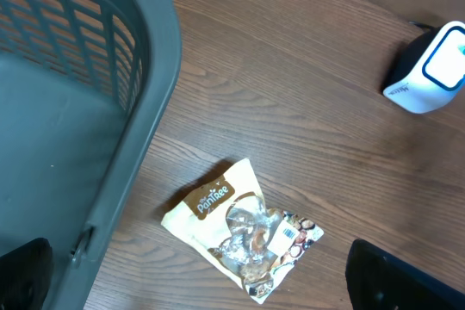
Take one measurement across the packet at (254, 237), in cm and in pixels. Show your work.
Real size: about 19.5 cm
Opposite edges: (199, 187), (290, 269)
Size in the image = sqrt((290 - 199)^2 + (269 - 187)^2) = 122 px
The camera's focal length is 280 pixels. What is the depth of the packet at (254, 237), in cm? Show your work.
Depth = focal length * real size / size in the image = 280 * 19.5 / 122 = 44.8 cm
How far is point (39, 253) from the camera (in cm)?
8.8
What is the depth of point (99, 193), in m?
0.15
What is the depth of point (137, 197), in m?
0.42
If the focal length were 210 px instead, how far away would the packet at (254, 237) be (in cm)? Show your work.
Depth = focal length * real size / size in the image = 210 * 19.5 / 122 = 33.6 cm
